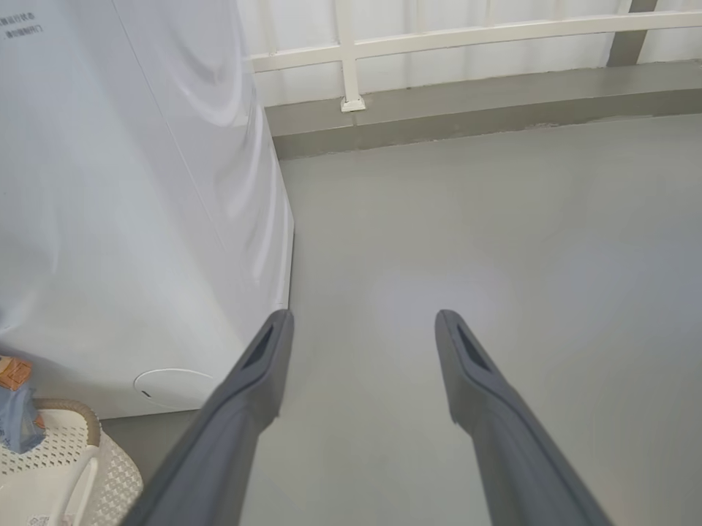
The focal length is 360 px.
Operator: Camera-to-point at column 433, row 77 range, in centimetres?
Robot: 109.8
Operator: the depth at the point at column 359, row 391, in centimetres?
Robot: 49.4
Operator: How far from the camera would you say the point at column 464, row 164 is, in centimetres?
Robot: 88.2
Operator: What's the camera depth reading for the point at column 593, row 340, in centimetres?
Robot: 50.1
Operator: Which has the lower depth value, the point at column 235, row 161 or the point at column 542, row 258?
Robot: point at column 235, row 161
